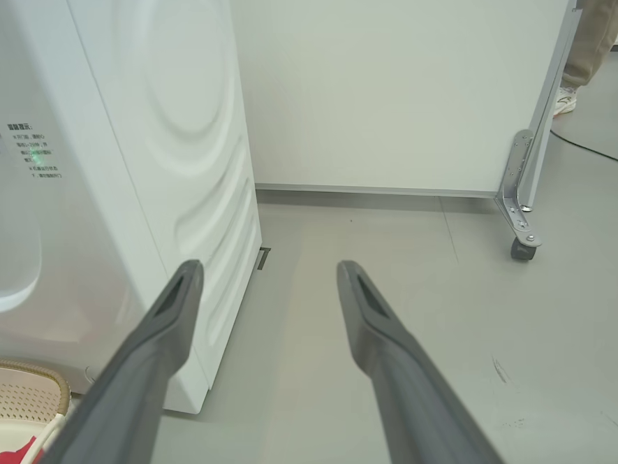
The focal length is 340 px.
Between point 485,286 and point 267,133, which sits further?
point 267,133

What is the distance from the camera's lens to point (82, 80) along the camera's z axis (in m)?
0.26

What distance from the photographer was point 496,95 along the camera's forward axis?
2.729 feet

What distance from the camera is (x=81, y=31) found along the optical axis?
253 millimetres

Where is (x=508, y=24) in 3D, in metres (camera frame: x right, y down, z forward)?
(0.380, -0.401, 0.756)

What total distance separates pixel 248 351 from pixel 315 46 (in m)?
0.67

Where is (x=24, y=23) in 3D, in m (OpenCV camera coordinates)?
(-0.185, -0.139, 0.205)

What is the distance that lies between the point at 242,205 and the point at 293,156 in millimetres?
286

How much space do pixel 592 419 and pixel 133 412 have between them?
29.17 inches

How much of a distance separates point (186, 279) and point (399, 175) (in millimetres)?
910

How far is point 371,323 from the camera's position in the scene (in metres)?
0.09

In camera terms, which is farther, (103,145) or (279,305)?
(279,305)

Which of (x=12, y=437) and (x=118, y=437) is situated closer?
(x=118, y=437)

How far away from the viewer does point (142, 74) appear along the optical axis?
33.8 centimetres

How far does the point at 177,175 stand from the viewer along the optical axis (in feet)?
1.36

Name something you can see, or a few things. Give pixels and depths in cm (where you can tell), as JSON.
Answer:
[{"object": "bare grey floor", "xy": [508, 323], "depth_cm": 71.9}, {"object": "castor", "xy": [521, 249], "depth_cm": 84.2}, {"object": "washer", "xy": [144, 163], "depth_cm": 34.5}, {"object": "loose cable", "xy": [617, 160]}, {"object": "white partition", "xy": [382, 87], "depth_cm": 83.8}]

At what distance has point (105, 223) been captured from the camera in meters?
0.29

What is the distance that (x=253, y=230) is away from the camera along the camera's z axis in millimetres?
815
